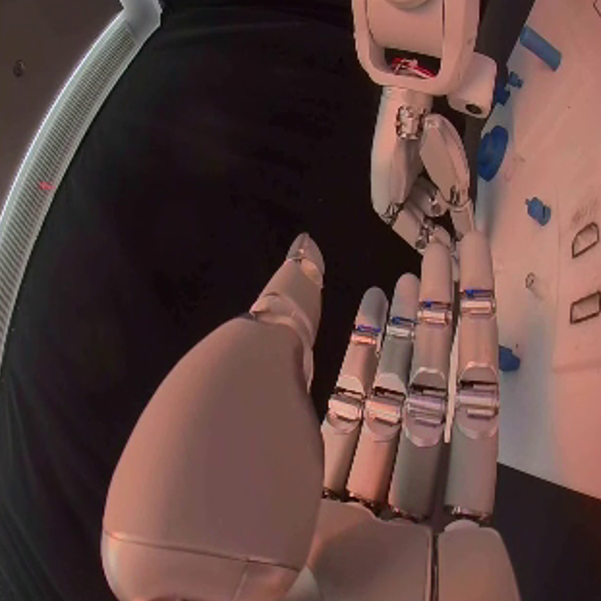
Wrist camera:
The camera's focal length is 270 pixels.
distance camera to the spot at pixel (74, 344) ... 0.685 meters
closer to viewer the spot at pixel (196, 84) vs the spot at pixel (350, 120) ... the spot at pixel (350, 120)
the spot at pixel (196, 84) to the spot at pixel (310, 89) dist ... 0.442 meters
